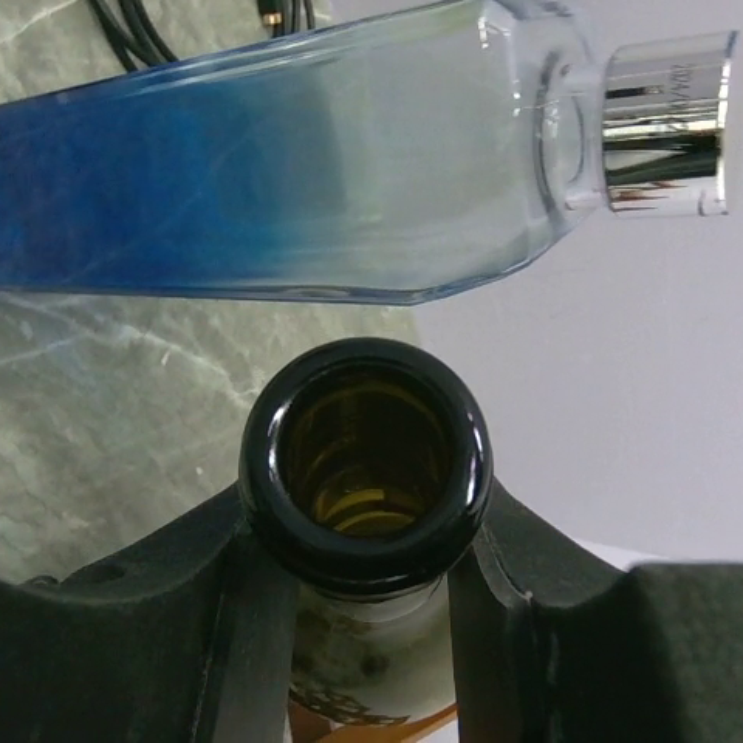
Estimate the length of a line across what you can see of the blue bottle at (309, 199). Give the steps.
Physical size ≈ 5.8 cm
Endpoints: (273, 40), (333, 301)
Apparent size = √((333 − 273)² + (301 − 40)²) = 268 px
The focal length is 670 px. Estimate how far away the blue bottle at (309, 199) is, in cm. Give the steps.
Depth = focal length × physical size / apparent size = 670 × 5.8 / 268 = 14.5 cm
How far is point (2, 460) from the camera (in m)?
0.320
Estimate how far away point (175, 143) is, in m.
0.166
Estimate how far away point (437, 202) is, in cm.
13.6
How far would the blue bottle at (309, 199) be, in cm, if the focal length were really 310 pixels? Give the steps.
Depth = focal length × physical size / apparent size = 310 × 5.8 / 268 = 6.7 cm
